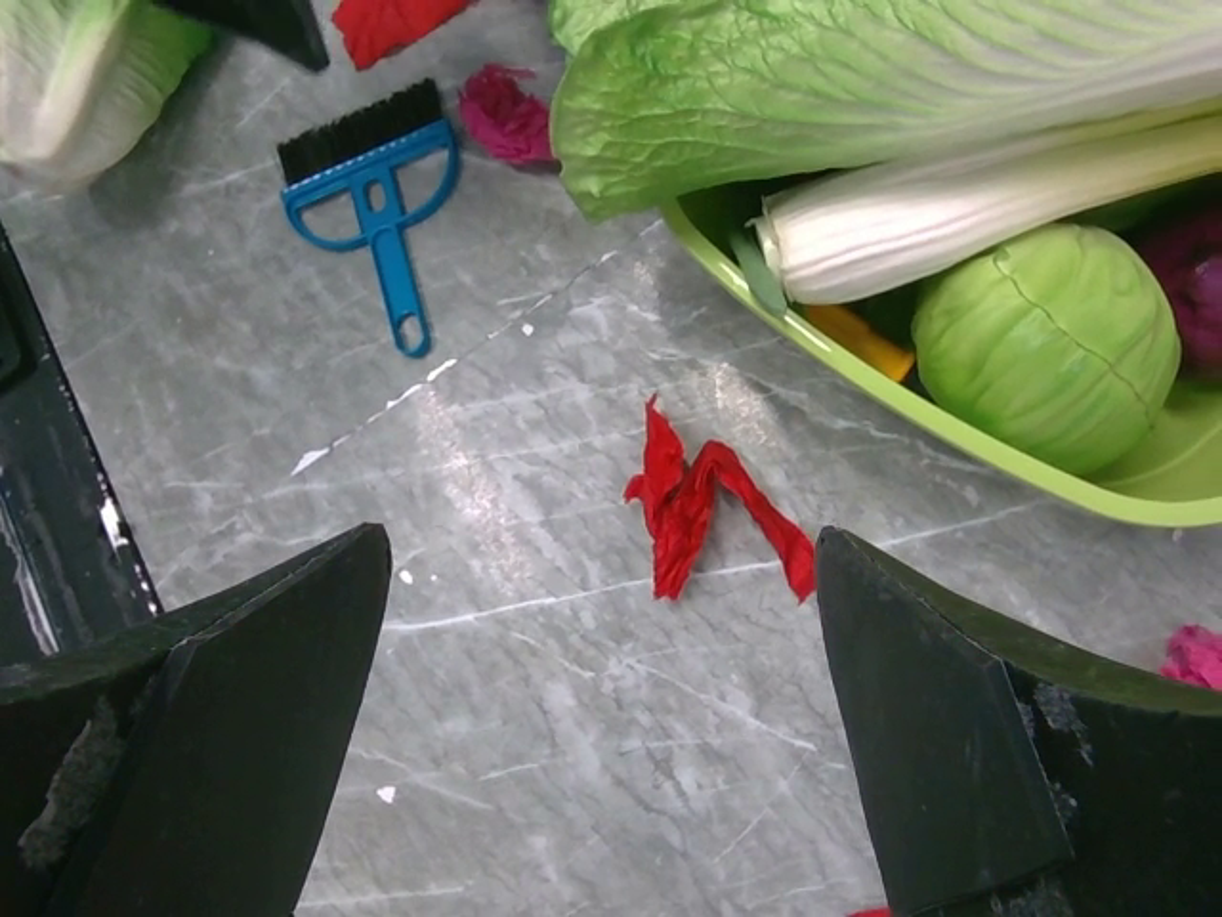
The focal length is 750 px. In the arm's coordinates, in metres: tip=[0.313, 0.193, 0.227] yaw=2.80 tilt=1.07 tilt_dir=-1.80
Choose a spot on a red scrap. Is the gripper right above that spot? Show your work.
Red scrap: pixel (676, 495)
Where the gripper would land: (705, 577)
Offset right in the picture ≈ -0.011 m
Offset up in the picture ≈ 0.037 m
Picture right, in the arm's axes = (cos(yaw), sin(yaw)) = (cos(2.80), sin(2.80)) = (-0.942, 0.335)
Picture up, in the arm's axes = (-sin(yaw), cos(yaw)) = (-0.335, -0.942)
Move = offset right · picture right + offset up · picture up = -0.011 · (-0.942, 0.335) + 0.037 · (-0.335, -0.942) = (-0.002, -0.039) m
Goal = tip + move = (0.313, 0.193) + (-0.002, -0.039) = (0.311, 0.154) m
Length of the move = √((-0.002)² + (-0.039)²) = 0.039 m
Lined up (within 0.02 m)? 0.039 ≥ 0.02, so no
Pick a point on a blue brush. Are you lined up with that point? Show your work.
Blue brush: pixel (350, 157)
Where the gripper would land: (705, 577)
Offset right in the picture ≈ -0.201 m
Offset up in the picture ≈ 0.239 m
Picture right, in the arm's axes = (cos(yaw), sin(yaw)) = (cos(2.80), sin(2.80)) = (-0.942, 0.335)
Picture up, in the arm's axes = (-sin(yaw), cos(yaw)) = (-0.335, -0.942)
Move = offset right · picture right + offset up · picture up = -0.201 · (-0.942, 0.335) + 0.239 · (-0.335, -0.942) = (0.109, -0.292) m
Goal = tip + move = (0.313, 0.193) + (0.109, -0.292) = (0.422, -0.099) m
Length of the move = √(0.109² + (-0.292)²) = 0.312 m
Lined up (within 0.02 m)? 0.312 ≥ 0.02, so no
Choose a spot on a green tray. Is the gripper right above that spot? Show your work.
Green tray: pixel (1169, 482)
Where the gripper would land: (705, 577)
Offset right in the picture ≈ 0.185 m
Offset up in the picture ≈ 0.036 m
Picture right, in the arm's axes = (cos(yaw), sin(yaw)) = (cos(2.80), sin(2.80)) = (-0.942, 0.335)
Picture up, in the arm's axes = (-sin(yaw), cos(yaw)) = (-0.335, -0.942)
Move = offset right · picture right + offset up · picture up = 0.185 · (-0.942, 0.335) + 0.036 · (-0.335, -0.942) = (-0.186, 0.028) m
Goal = tip + move = (0.313, 0.193) + (-0.186, 0.028) = (0.127, 0.221) m
Length of the move = √((-0.186)² + 0.028²) = 0.188 m
Lined up (within 0.02 m)? 0.188 ≥ 0.02, so no
